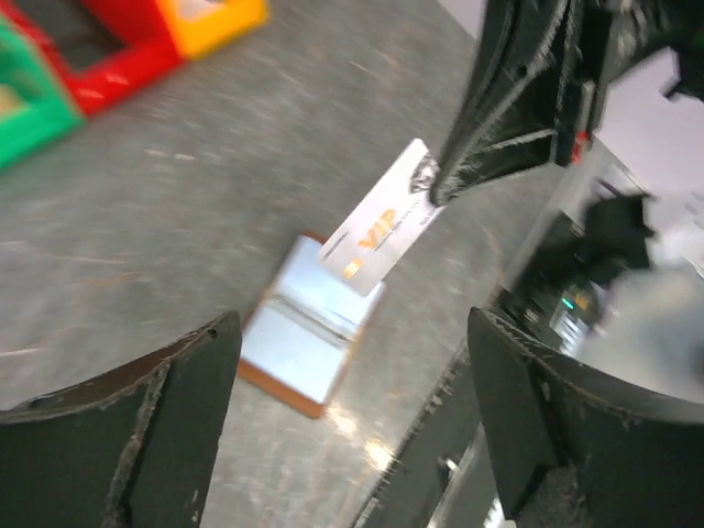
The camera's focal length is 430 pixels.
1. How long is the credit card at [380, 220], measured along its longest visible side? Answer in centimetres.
8.4
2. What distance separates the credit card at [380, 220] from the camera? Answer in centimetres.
23.5
